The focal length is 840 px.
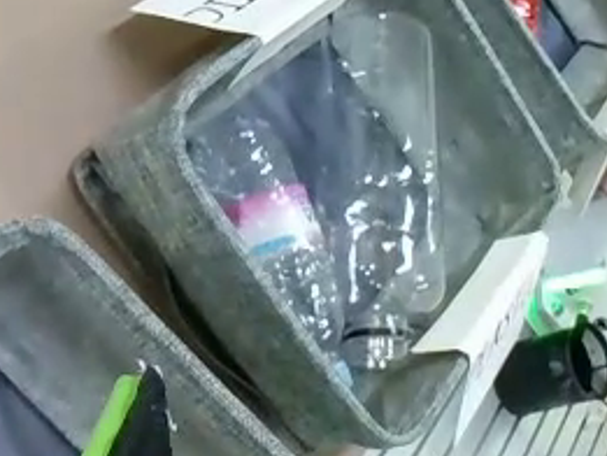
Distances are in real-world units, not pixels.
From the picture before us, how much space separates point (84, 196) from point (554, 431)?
2.096 feet

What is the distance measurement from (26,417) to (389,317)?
8.79 inches

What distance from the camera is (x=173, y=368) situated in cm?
35.9

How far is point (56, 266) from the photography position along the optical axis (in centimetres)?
35.8

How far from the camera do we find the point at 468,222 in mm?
626

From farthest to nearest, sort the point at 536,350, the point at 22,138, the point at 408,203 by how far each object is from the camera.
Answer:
1. the point at 536,350
2. the point at 408,203
3. the point at 22,138

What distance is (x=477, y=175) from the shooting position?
62.5 centimetres

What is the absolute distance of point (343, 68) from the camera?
596 millimetres

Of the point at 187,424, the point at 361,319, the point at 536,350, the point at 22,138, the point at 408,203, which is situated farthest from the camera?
the point at 536,350

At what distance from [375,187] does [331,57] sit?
0.099 meters

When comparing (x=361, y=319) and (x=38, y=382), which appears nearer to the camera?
(x=38, y=382)

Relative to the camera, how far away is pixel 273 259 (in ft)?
1.520

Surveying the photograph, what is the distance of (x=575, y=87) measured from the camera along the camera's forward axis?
2.631ft

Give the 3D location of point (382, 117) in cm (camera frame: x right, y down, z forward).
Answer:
(5.7, -8.0, 60.9)

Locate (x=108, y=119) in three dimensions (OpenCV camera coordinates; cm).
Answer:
(-11.5, -6.3, 48.5)

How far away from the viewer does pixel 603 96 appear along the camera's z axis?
0.768m

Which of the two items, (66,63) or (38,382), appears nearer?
(38,382)

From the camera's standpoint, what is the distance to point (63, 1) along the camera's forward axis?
0.487 meters

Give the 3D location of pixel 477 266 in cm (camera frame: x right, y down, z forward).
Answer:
(11.9, 2.7, 56.8)

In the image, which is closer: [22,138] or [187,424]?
[187,424]

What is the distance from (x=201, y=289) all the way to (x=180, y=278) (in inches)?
0.56

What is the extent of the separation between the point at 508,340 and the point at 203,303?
0.797 ft

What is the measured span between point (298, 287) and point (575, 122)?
0.304 metres
